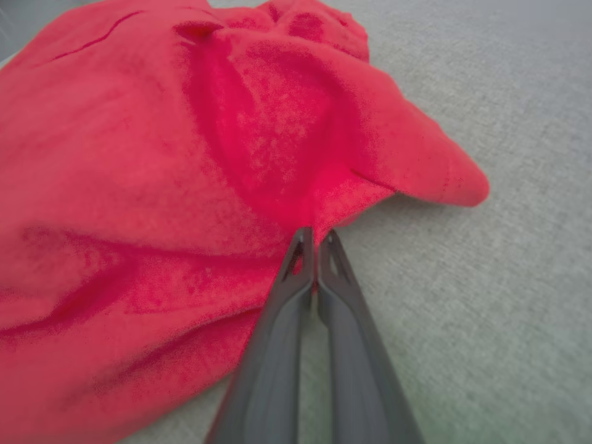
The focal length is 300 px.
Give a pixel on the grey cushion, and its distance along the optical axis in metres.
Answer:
(541, 246), 0.103 metres

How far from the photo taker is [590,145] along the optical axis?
126mm

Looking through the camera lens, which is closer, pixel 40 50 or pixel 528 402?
pixel 528 402

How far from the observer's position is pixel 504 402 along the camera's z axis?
0.267 ft

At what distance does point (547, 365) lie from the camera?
8.4cm

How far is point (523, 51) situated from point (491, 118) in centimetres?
8.1

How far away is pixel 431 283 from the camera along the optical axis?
0.103 metres

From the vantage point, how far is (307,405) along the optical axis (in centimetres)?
9.1

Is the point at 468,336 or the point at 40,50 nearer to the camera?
the point at 468,336

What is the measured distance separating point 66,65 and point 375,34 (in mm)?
182

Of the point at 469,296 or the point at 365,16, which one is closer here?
the point at 469,296

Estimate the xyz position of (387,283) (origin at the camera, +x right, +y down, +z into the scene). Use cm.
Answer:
(3.2, 2.2, 10.5)

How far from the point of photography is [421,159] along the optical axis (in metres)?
0.090

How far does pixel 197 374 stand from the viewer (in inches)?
3.66

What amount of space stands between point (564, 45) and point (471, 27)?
0.060m

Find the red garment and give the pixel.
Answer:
(109, 185)

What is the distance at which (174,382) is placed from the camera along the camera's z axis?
0.303 ft

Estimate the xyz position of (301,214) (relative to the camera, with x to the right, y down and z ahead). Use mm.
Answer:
(2, -3, 102)

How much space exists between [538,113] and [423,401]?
14.8 centimetres
